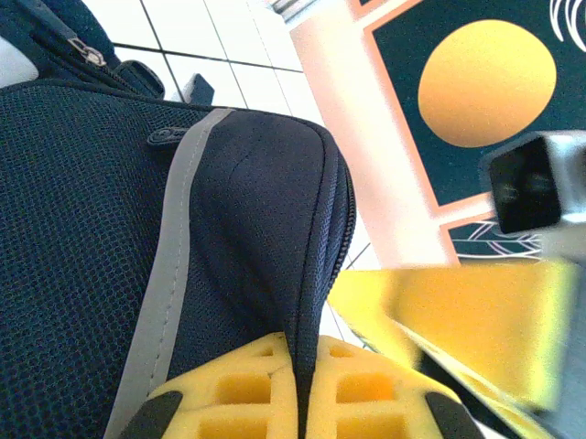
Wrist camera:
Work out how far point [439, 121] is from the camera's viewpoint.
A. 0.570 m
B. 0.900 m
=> A. 0.570 m
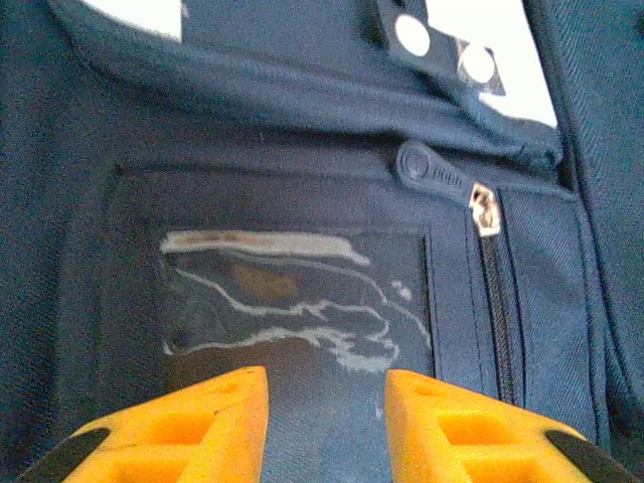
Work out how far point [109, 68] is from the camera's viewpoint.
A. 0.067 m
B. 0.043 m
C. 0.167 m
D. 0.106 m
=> D. 0.106 m
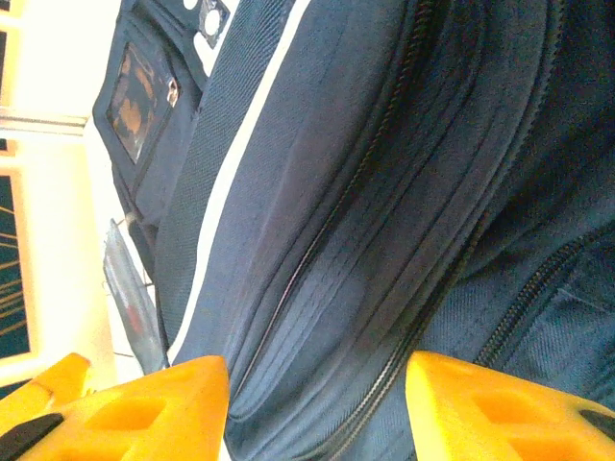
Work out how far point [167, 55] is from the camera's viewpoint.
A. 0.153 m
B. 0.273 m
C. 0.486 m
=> B. 0.273 m
